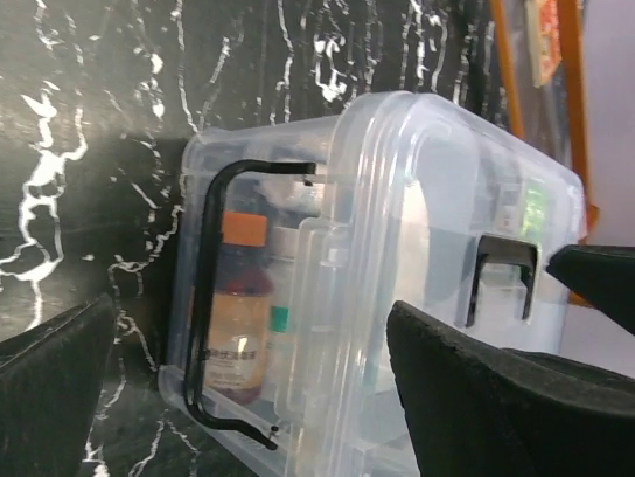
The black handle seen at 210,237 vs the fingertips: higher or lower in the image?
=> In the image, the black handle seen at 210,237 appears higher than the fingertips.
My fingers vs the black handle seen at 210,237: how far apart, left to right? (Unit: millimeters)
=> About 15 mm to the left, I think.
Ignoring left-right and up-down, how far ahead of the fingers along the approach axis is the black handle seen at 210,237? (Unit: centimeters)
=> 4 cm.
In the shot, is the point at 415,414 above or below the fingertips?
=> In the shot, the point at 415,414 is below the fingertips.
